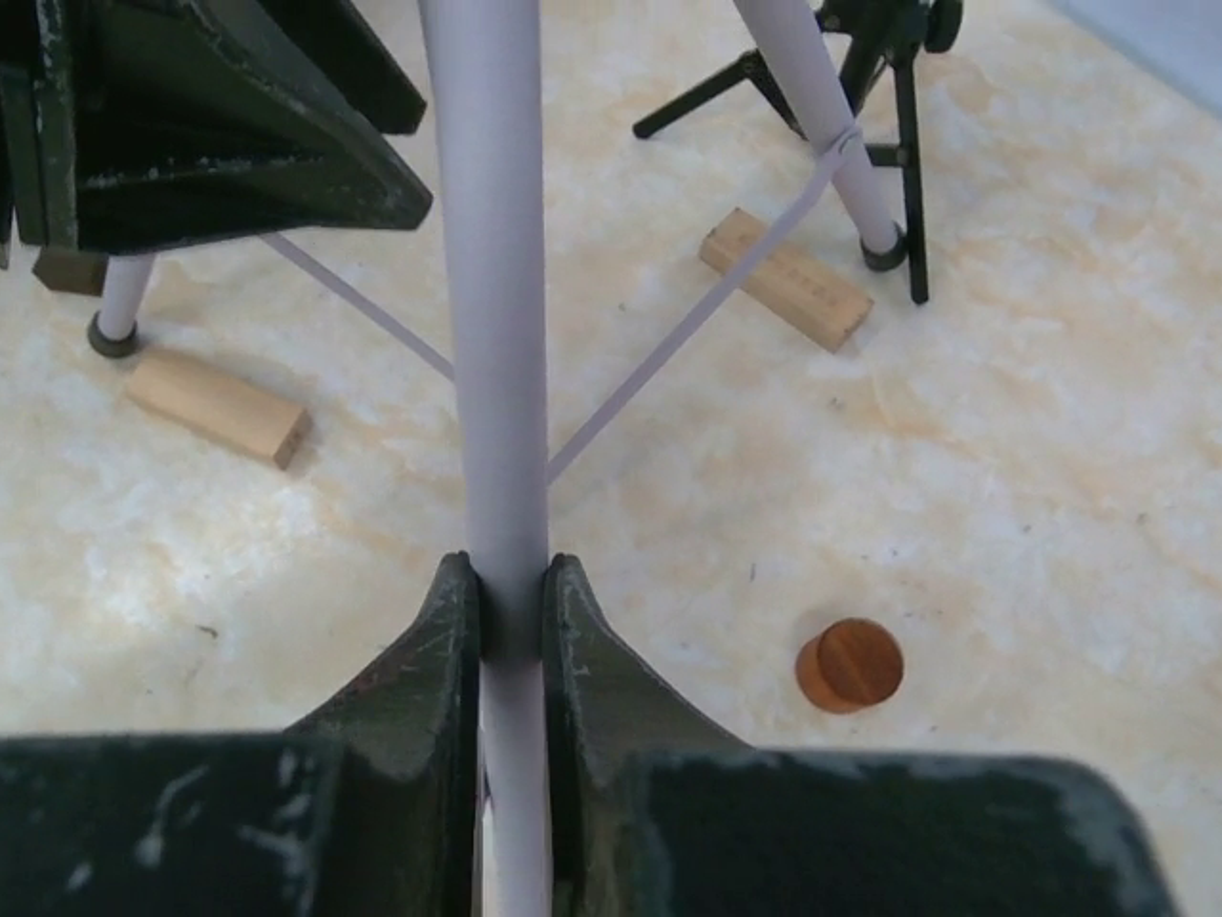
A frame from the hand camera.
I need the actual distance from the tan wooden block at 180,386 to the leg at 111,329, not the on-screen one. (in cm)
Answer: about 4.4 cm
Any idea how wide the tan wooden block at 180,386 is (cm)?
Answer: about 2.7 cm
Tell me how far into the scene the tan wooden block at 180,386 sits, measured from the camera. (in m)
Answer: about 0.342 m
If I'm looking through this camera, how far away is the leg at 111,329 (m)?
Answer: about 0.352 m
